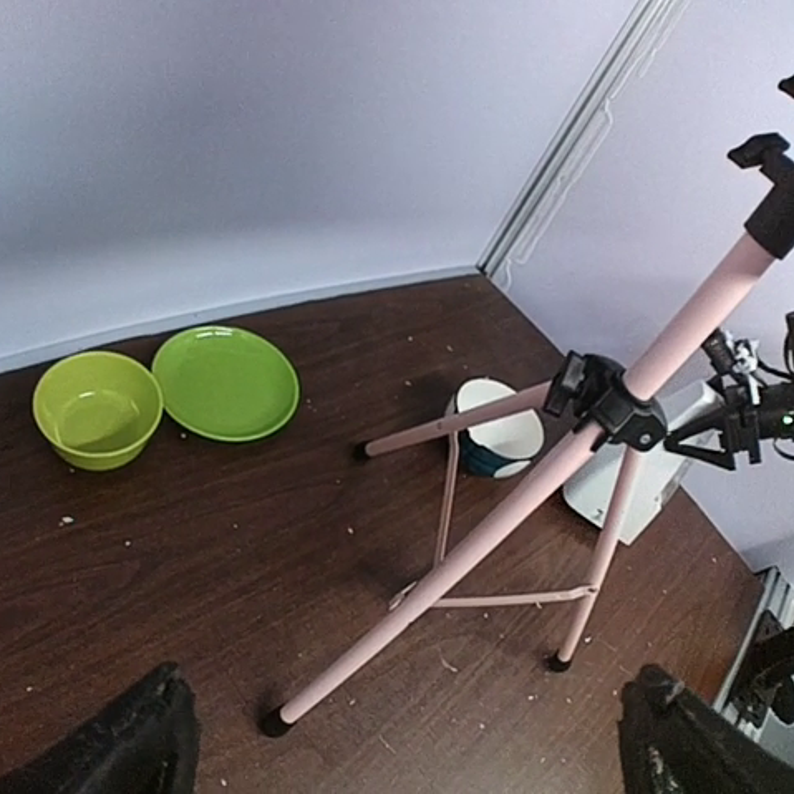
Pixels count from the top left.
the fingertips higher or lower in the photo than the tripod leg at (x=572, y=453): lower
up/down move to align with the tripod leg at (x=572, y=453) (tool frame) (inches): down by 1.7
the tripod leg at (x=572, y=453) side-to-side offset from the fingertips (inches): right by 3.2
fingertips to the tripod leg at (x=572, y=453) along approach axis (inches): 7.0
